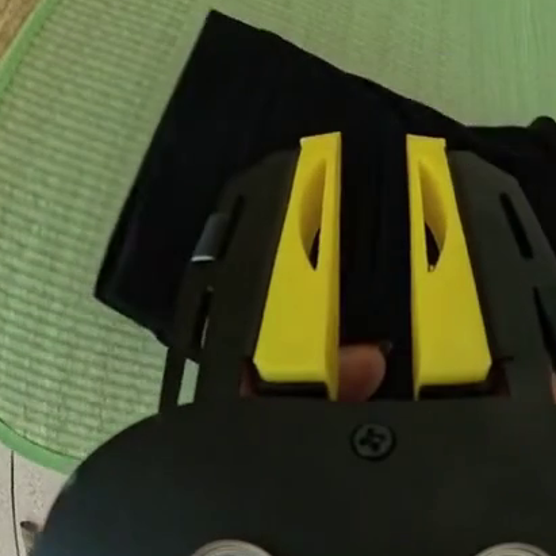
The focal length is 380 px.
**Question:** Figure out whether the surface at [165, 453] or the surface at [298, 39] is nearer the camera.
**Answer:** The surface at [165, 453].

**Question:** Am I right that the surface at [535, 2] is closer to the camera than the surface at [314, 22], or not?
**Answer:** No.

**Question:** Estimate the distance between the camera and the surface at [76, 134].
**Answer:** 24.7 cm.

**Question:** how far away is the surface at [123, 89] from the camera in this shot
**Answer:** 25.4 cm.

**Question:** Can you tell how far the surface at [57, 273] is from the camera?
**Answer:** 24.3 cm.

